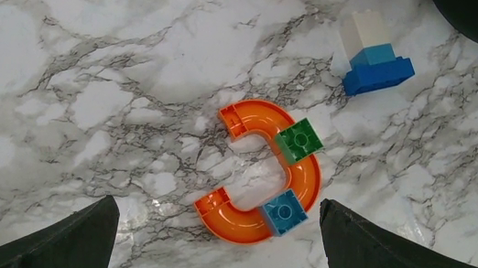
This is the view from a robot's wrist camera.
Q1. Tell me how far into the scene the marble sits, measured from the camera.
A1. 34.7 centimeters

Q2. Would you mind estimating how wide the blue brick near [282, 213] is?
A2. 3.5 centimeters

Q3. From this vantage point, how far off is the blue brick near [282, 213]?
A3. 32.5 centimeters

